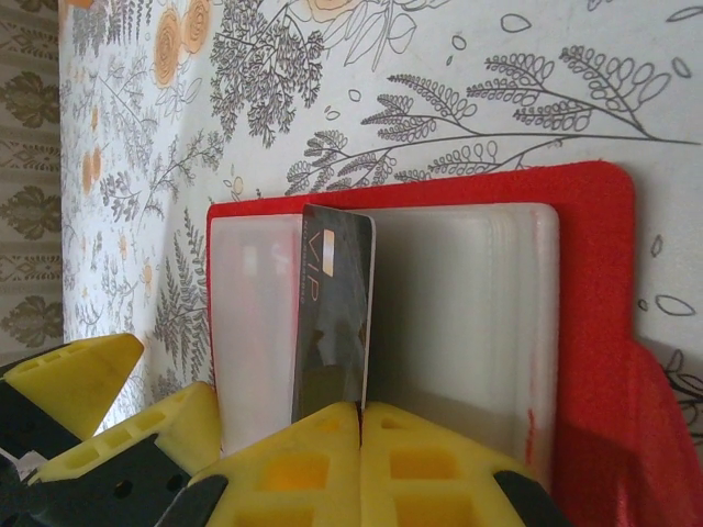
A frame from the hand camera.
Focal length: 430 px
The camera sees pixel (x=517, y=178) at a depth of 8 centimeters.
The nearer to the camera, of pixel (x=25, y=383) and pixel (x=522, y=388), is pixel (x=522, y=388).
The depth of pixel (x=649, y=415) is 7 centimeters.
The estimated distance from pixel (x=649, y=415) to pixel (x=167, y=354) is 23 centimeters.
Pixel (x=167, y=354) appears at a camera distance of 24 centimeters.
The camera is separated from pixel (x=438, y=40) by 10 centimeters.
